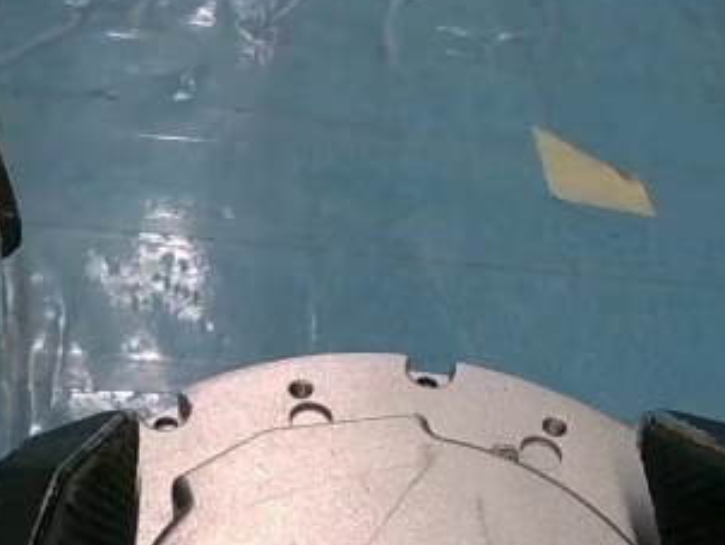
Give me the direct distance from the spot at [322, 476] to the spot at [620, 226].
(A) 0.074 m (B) 0.038 m (C) 0.142 m (D) 0.020 m
C
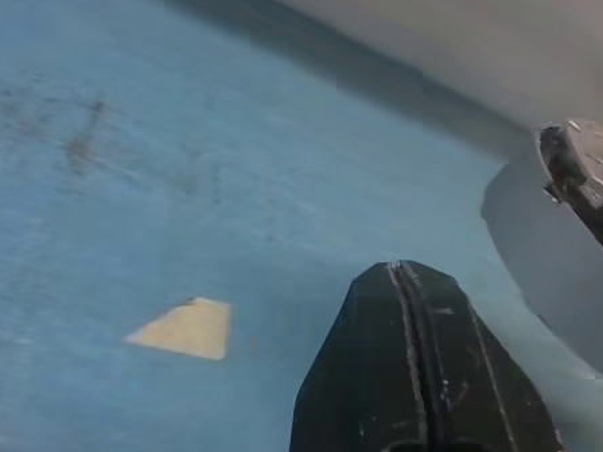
Give me the direct distance from the spot at [203, 283] to the spot at [294, 451].
(A) 0.083 m (B) 0.129 m
B
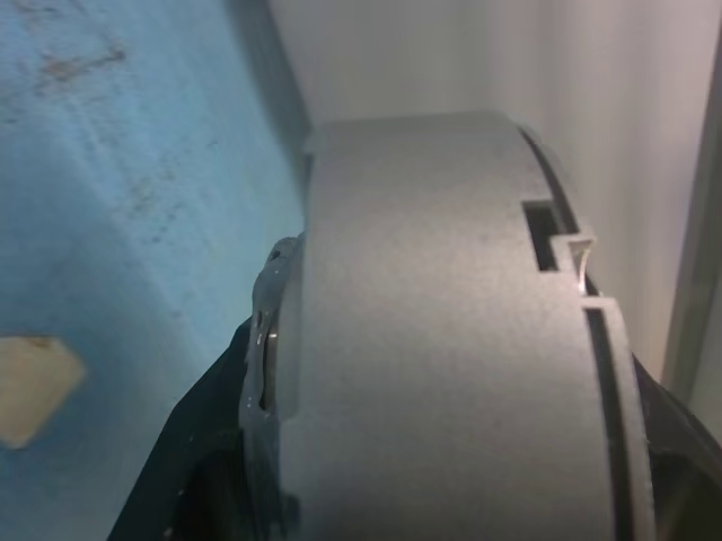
Give me the direct distance from the spot at [8, 147] to the spot at [65, 188]. (in m)
0.020 m.
